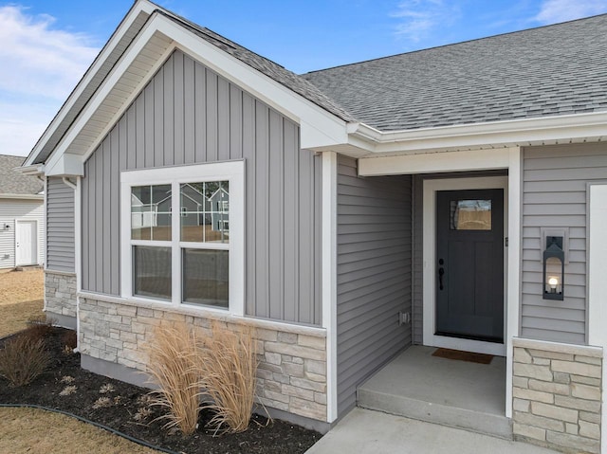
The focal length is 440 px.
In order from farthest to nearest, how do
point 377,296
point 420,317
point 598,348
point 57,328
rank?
point 57,328, point 420,317, point 377,296, point 598,348

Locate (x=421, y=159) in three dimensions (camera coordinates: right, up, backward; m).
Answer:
(1.11, 0.63, -4.09)

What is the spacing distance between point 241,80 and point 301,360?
272 centimetres

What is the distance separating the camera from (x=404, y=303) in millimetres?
5578

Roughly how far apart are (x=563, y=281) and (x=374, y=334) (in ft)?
6.51

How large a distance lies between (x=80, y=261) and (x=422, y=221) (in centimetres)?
469

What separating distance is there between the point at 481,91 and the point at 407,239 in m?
2.00

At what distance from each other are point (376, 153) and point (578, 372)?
2.44 meters

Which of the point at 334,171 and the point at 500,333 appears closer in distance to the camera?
the point at 334,171

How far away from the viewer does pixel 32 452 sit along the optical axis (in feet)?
12.8

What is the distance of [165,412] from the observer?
4.56 m

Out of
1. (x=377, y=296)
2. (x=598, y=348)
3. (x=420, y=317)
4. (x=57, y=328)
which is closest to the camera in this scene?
(x=598, y=348)

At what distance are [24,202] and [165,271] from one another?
16520 mm

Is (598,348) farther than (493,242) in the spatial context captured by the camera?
No

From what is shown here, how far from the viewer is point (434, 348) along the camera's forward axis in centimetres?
562

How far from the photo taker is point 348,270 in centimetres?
421

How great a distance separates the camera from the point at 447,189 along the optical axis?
551 cm

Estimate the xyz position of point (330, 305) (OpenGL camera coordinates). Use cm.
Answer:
(24, -71, -390)

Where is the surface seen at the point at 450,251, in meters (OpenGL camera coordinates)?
(1.90, -0.32, -5.65)

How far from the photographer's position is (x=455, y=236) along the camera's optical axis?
5.61m

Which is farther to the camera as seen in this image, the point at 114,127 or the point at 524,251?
the point at 114,127

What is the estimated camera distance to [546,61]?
5129mm

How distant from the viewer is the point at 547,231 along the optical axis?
3.51 m
